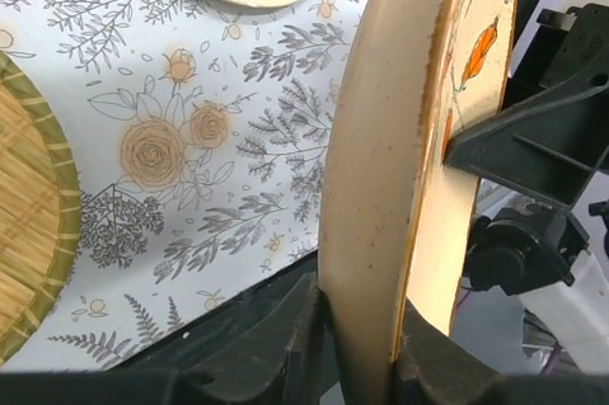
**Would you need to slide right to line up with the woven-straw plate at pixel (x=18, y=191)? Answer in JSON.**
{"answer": false}

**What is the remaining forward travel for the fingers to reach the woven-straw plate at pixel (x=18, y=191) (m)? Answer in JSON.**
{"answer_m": 0.07}

